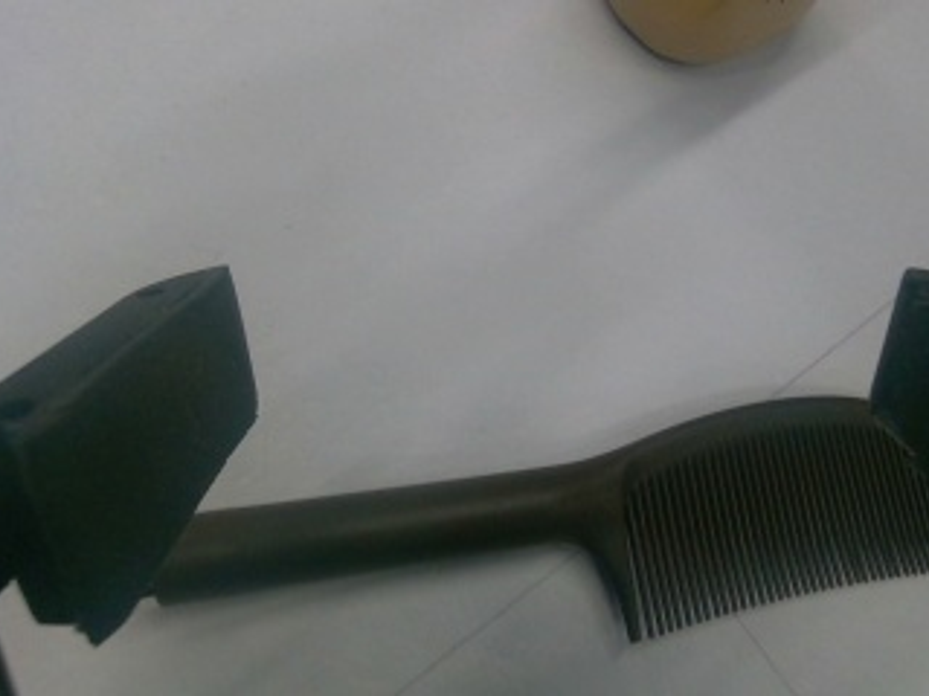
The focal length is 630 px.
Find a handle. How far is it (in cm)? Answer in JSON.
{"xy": [248, 549], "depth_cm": 13.8}
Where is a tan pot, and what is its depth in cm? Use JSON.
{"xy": [695, 30], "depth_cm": 19.4}
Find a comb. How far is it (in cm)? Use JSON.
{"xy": [767, 503], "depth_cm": 16.6}
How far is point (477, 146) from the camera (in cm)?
19.3
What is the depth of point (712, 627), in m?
0.162
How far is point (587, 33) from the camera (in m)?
0.211
